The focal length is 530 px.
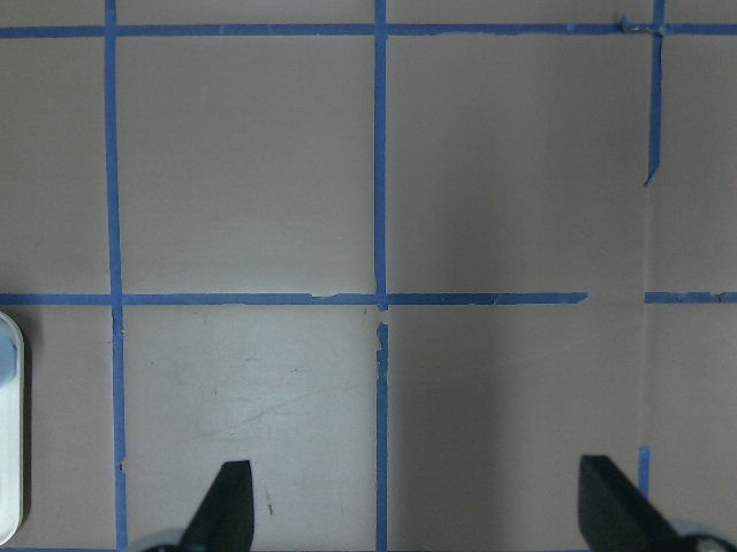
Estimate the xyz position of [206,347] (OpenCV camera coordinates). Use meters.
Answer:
(-0.150, 0.064, 0.487)

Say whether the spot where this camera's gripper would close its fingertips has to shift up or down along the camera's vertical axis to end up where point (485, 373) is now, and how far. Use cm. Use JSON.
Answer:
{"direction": "down", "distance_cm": 2.9}

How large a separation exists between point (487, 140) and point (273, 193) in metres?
0.197

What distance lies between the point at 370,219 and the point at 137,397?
0.881ft

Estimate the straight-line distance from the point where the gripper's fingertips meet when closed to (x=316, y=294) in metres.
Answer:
0.333

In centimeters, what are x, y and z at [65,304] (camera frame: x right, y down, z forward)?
(-27.9, 2.4, 48.5)

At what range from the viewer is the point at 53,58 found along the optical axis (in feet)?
1.556

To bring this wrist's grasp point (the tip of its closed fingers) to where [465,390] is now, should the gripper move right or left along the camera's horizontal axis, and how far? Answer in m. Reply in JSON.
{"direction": "right", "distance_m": 0.074}

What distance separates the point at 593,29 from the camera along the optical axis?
0.472m

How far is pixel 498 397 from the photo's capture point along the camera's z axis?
19.23 inches

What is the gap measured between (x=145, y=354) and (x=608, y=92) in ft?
1.571

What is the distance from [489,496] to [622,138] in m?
0.346

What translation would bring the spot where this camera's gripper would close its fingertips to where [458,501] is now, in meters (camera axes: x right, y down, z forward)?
(0.068, 0.150, 0.333)

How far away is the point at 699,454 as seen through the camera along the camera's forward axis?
491 millimetres

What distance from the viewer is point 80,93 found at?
0.476 metres

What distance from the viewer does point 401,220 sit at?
481 millimetres

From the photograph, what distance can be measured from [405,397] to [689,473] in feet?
0.891

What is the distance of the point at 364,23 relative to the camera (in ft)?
1.548

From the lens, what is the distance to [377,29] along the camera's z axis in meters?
0.472

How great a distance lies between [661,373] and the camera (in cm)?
48.7

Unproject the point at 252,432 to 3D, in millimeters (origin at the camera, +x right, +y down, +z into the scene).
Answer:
(-109, 143, 491)

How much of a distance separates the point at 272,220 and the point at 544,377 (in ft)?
0.936
